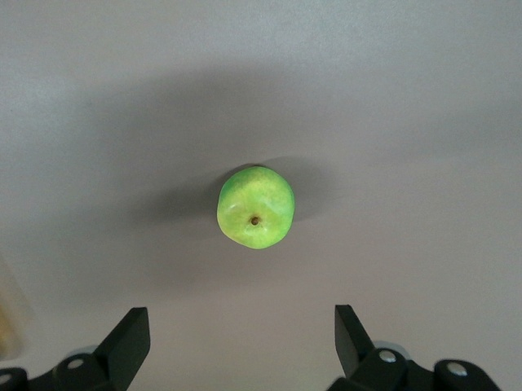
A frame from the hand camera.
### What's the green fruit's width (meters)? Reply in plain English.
About 0.076 m.

